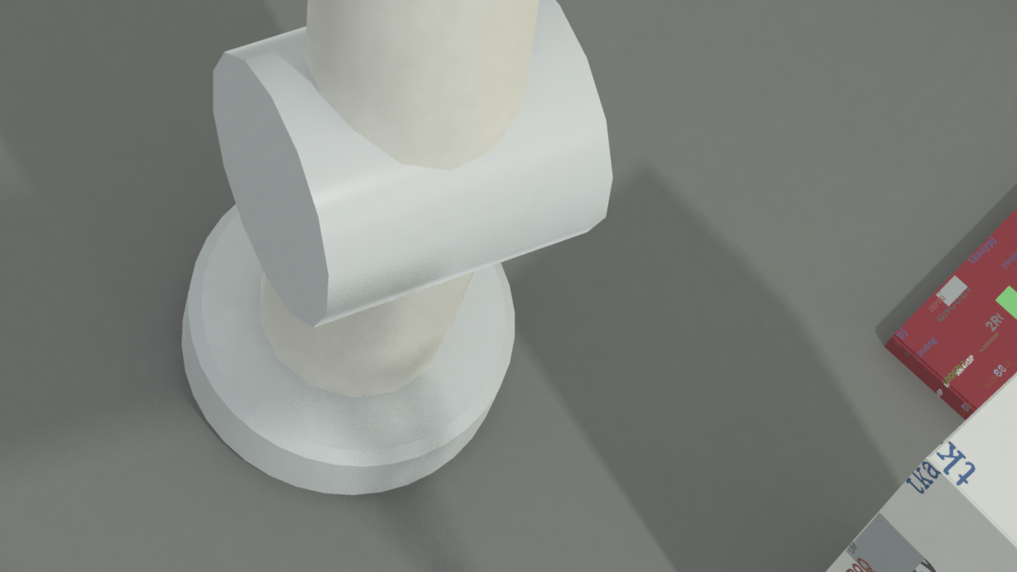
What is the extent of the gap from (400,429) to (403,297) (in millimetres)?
81

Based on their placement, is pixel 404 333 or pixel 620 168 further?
pixel 620 168

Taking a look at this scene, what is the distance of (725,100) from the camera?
1.06m

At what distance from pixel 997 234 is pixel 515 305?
0.597 ft

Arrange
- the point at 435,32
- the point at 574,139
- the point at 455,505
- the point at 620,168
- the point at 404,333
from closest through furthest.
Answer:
1. the point at 435,32
2. the point at 574,139
3. the point at 404,333
4. the point at 455,505
5. the point at 620,168

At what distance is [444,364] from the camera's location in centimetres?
95.9

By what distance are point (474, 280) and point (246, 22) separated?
5.57 inches

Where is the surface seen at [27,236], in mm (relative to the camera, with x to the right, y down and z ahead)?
(-166, -17, 988)

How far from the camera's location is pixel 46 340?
3.194 feet

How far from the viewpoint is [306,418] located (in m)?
0.94

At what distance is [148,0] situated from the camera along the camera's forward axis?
3.396 ft

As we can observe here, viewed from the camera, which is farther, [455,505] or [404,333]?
[455,505]

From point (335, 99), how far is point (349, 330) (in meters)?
0.12

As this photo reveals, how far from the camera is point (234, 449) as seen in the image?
3.166 ft

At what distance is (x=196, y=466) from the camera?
96.5 cm

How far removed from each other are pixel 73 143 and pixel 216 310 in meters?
0.10

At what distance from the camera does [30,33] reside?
1021 mm

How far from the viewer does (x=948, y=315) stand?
3.382 ft

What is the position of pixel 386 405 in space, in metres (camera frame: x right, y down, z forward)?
(-0.040, 0.040, 0.949)

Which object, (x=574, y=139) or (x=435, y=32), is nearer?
(x=435, y=32)

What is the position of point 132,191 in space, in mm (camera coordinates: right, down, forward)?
(-131, -33, 1003)

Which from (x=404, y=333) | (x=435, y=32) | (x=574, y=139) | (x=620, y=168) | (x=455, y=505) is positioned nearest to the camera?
(x=435, y=32)

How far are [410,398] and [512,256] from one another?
0.11 meters
